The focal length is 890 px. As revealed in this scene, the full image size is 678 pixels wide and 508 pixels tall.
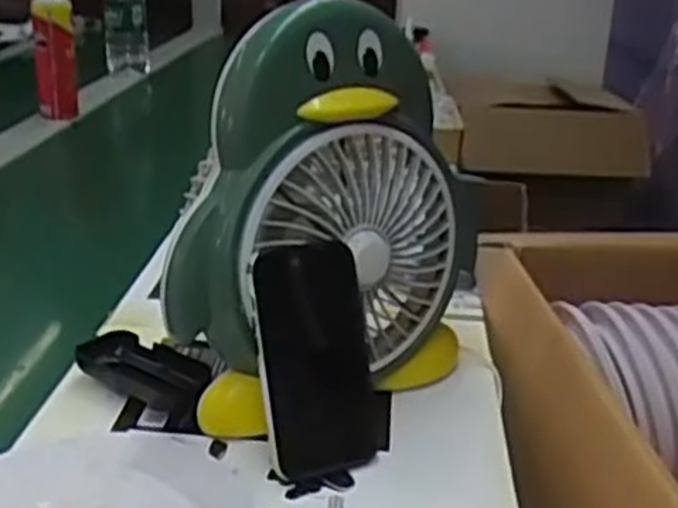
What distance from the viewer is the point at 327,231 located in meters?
0.610

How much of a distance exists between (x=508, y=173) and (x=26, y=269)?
1.406 meters

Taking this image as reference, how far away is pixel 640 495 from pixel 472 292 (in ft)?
1.224

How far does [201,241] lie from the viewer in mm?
591

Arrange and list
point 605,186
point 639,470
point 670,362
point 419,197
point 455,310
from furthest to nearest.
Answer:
point 605,186 > point 455,310 > point 670,362 > point 419,197 > point 639,470

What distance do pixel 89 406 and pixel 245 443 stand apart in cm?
12.9

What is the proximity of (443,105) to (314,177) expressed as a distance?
0.921 meters

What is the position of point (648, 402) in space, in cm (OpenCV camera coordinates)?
(25.0, 12.0, 72.4)

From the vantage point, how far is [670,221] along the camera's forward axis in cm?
268.6

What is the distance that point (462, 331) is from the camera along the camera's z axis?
2.617ft

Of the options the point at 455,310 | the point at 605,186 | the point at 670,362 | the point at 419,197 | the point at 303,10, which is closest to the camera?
the point at 303,10

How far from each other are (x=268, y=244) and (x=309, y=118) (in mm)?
90

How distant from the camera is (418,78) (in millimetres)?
683

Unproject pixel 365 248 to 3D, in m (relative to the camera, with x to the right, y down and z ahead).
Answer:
(0.019, -0.004, 0.618)

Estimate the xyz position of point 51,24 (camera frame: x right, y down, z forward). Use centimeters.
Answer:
(-51.7, -41.3, 157.5)

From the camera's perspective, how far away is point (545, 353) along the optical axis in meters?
0.707

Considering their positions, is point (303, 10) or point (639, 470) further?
point (303, 10)

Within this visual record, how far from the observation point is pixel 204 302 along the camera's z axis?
595mm

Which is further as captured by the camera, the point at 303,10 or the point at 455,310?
the point at 455,310

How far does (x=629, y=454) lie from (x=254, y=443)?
9.66 inches

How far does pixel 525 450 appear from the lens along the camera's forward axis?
65.2 cm

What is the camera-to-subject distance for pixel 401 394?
0.687 m

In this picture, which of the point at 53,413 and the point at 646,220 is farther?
the point at 646,220
